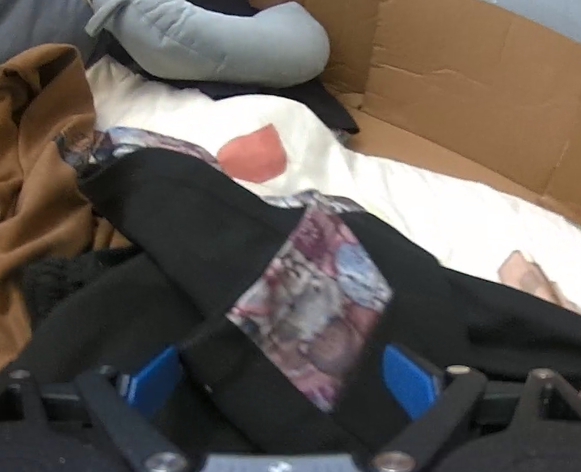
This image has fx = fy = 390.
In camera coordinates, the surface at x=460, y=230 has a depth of 348 millimetres.
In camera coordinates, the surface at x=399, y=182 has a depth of 389 millimetres.
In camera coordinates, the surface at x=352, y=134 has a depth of 470 millimetres.
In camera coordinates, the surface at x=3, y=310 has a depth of 188 millimetres.
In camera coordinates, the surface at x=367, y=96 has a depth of 530 millimetres.
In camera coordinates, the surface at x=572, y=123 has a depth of 378 millimetres.
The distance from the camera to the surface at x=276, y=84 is 392 millimetres.
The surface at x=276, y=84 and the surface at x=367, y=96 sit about 190 millimetres from each other.
